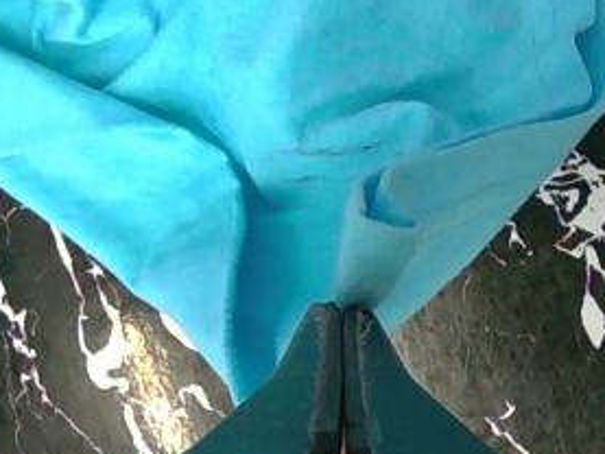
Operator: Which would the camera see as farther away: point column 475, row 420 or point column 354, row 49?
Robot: point column 475, row 420
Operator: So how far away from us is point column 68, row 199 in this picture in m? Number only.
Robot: 0.296
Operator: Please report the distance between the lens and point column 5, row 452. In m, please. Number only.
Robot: 0.345
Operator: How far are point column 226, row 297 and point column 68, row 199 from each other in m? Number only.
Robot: 0.076
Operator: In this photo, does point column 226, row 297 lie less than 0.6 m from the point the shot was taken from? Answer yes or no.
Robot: yes
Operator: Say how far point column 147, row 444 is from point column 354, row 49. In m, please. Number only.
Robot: 0.170
